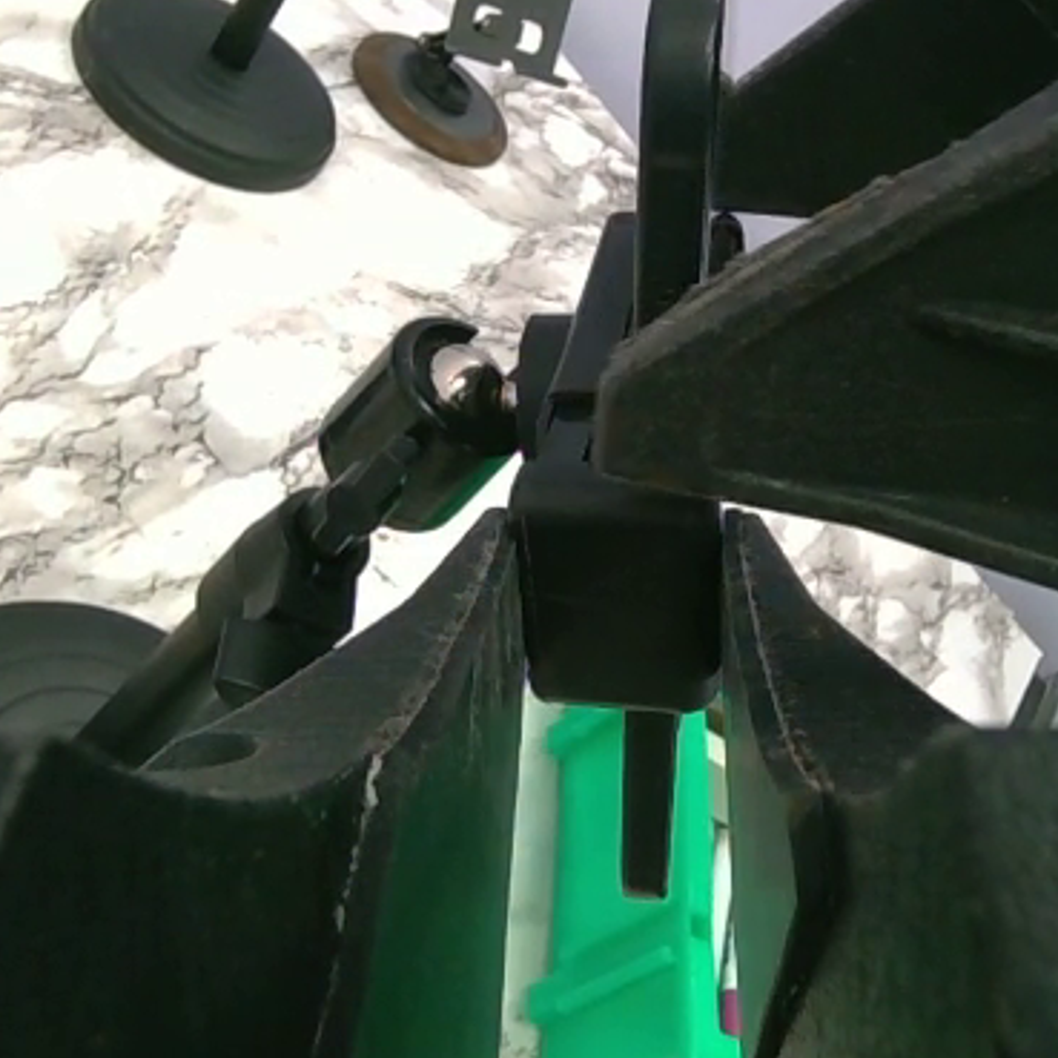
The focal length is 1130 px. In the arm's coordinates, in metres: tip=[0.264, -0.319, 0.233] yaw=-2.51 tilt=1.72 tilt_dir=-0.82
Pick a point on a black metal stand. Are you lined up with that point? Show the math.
Black metal stand: at (187, 67)
Going straight down, the gripper lands at: (48, 1053)
Error right in the picture ~ -0.103 m (as if seen from straight overhead; perspective puts the point's pixel right of the landing spot)
Error up in the picture ~ 0.344 m
Picture right, in the arm's axes = (cos(yaw), sin(yaw)) = (cos(-2.51), sin(-2.51)) = (-0.807, -0.590)
Picture up, in the arm's axes = (-sin(yaw), cos(yaw)) = (0.590, -0.807)
Move = error right * picture right + error up * picture up = -0.103 * (-0.807, -0.590) + 0.344 * (0.590, -0.807) = (0.286, -0.217) m
Target = tip + move = (0.264, -0.319) + (0.286, -0.217) = (0.550, -0.536) m
Distance to move = sqrt(0.286**2 + (-0.217)**2) = 0.359 m
Lined up (within 0.02 m)? 0.359 >= 0.02, so no
